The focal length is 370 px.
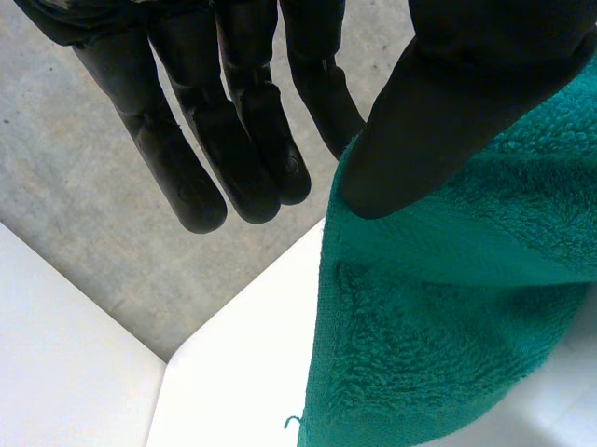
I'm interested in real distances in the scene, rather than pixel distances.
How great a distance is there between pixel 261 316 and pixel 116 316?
30.6cm

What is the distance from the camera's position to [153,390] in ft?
1.92

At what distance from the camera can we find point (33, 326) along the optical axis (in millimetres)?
502

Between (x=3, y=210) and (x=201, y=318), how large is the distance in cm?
37.5

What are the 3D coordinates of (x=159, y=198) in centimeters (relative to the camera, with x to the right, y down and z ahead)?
(-24.7, -4.9, 64.3)

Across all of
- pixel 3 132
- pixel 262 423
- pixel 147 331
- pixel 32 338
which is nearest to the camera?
pixel 262 423

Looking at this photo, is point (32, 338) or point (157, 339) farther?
point (157, 339)

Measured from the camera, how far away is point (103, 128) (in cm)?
60.4

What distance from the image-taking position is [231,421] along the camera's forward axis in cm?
38.0

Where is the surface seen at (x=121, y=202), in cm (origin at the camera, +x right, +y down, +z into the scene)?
(-30.8, -4.2, 63.1)

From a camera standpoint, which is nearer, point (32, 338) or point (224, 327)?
point (32, 338)

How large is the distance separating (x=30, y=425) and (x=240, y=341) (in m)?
0.25

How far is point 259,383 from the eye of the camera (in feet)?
1.30

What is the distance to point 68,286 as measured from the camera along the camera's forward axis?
0.62 m

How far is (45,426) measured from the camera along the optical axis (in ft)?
1.31

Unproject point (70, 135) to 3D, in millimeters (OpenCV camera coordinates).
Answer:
(-376, -150, 595)

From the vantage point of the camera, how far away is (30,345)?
47.2 centimetres

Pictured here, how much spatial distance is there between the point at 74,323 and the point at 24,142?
0.30 meters

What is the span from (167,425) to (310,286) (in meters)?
0.26

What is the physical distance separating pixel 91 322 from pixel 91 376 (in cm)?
11.6

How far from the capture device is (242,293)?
682 mm

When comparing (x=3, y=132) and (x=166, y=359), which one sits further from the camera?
(x=166, y=359)

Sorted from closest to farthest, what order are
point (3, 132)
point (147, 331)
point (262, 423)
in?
1. point (262, 423)
2. point (3, 132)
3. point (147, 331)
